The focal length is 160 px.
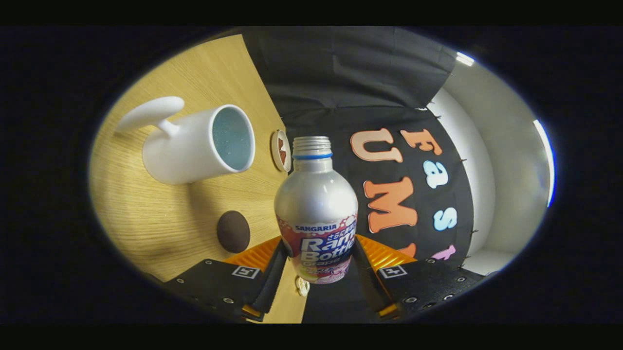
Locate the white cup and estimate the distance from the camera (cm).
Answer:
[195,146], 8.3 cm

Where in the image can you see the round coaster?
(281, 150)

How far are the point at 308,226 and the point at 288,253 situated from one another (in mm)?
51

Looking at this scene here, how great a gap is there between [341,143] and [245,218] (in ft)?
2.489

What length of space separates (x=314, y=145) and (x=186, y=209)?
18.9cm

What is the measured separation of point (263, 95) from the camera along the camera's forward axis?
46.2 cm

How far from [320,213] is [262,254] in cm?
6.1

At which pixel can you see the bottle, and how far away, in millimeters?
[316, 203], 96 millimeters

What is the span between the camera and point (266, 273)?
7.9 cm

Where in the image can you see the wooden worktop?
(146, 218)

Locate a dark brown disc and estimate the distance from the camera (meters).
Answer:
(233, 232), 0.255 meters

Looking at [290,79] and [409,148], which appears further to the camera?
[409,148]

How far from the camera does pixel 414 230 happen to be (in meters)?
0.777

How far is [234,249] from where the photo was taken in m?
0.241

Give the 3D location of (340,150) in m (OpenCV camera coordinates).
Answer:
(0.145, -0.208, 0.907)

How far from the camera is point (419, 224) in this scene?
2.559 ft

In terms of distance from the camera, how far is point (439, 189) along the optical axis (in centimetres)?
80.1

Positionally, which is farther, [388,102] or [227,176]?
[388,102]

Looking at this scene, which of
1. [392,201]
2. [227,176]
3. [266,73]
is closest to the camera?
[227,176]

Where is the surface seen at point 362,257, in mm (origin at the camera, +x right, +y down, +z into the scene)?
(34, 64, 101)

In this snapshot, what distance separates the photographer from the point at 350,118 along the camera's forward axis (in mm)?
891

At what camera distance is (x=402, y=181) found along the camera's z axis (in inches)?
33.09
